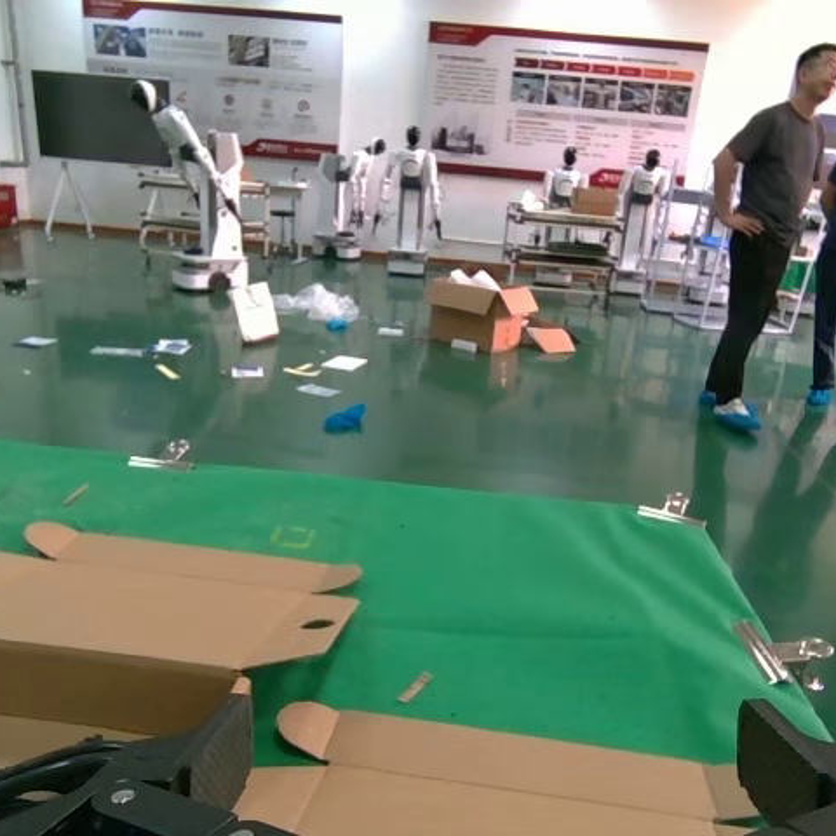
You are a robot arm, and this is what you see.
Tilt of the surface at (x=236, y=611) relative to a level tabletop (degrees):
17
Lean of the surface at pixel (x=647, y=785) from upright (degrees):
88
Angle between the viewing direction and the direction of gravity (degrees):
72
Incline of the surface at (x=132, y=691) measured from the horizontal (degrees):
85
